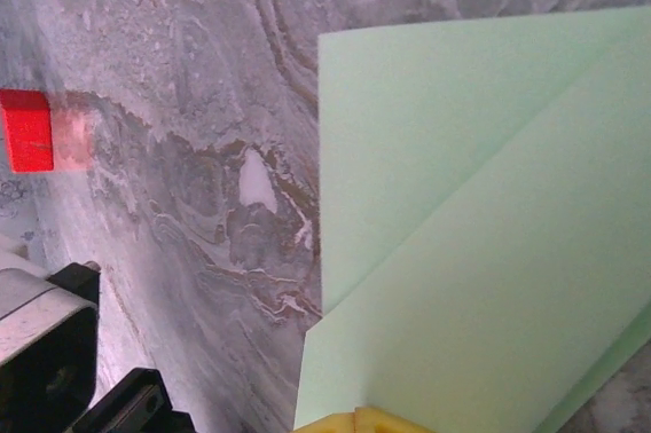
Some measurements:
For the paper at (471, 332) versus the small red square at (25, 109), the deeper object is the small red square.
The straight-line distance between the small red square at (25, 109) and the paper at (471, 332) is 0.40 metres.
